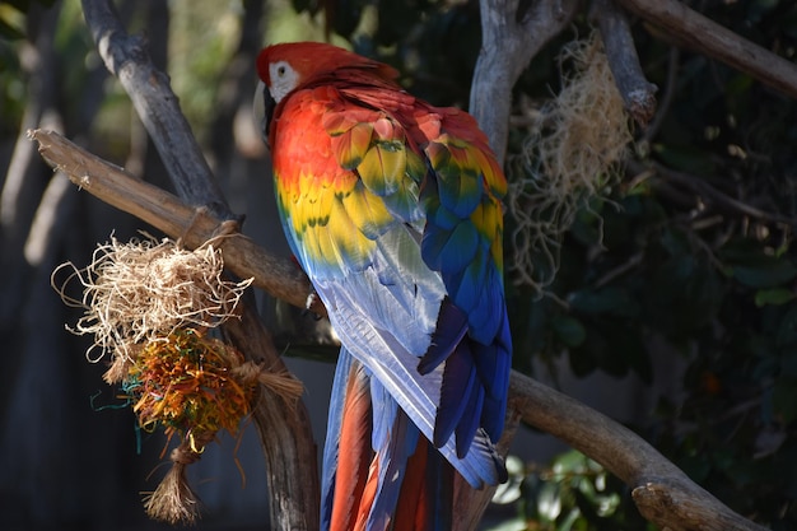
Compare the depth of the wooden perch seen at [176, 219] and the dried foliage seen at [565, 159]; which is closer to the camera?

The wooden perch.

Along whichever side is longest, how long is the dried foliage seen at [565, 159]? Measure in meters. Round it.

0.3 m.

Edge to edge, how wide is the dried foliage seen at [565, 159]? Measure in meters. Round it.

0.1 m.

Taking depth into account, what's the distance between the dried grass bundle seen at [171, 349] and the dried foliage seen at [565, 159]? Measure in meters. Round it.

0.5 m.

